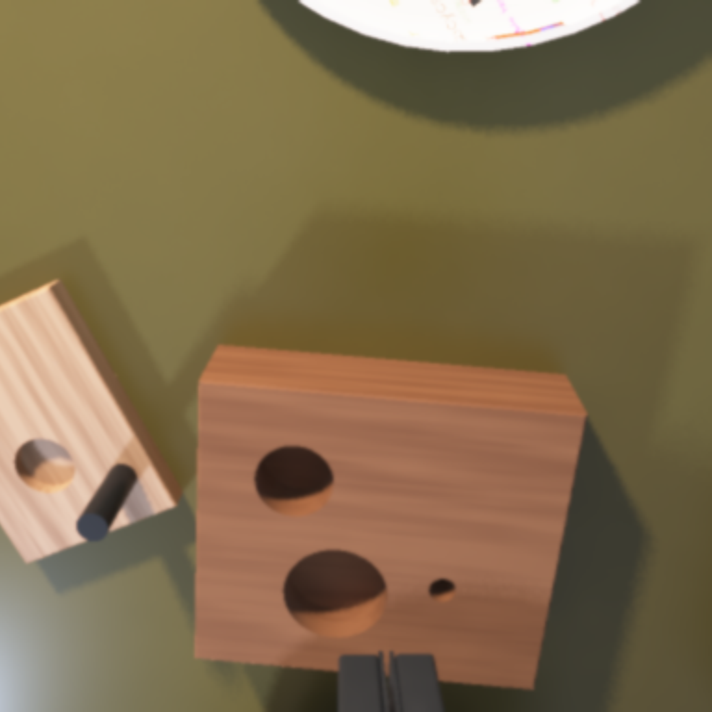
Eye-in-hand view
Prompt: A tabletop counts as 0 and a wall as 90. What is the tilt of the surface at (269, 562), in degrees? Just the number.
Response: 0

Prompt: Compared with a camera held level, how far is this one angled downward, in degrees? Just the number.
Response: 70

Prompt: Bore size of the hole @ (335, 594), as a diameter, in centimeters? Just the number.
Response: 2.8

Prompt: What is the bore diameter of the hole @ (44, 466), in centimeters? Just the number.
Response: 1.7

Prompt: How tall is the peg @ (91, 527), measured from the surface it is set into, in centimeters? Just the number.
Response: 2.7

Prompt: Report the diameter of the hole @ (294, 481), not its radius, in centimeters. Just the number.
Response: 2.1

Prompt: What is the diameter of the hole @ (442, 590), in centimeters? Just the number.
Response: 0.7

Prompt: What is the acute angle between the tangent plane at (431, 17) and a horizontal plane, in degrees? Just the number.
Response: 27

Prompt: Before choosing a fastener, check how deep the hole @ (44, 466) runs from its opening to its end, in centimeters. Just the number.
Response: 0.5

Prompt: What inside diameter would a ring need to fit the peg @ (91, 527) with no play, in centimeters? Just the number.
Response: 0.8

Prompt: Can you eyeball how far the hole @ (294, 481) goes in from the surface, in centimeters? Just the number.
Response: 1.5

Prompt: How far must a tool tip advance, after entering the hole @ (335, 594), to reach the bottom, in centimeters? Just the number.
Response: 1.2

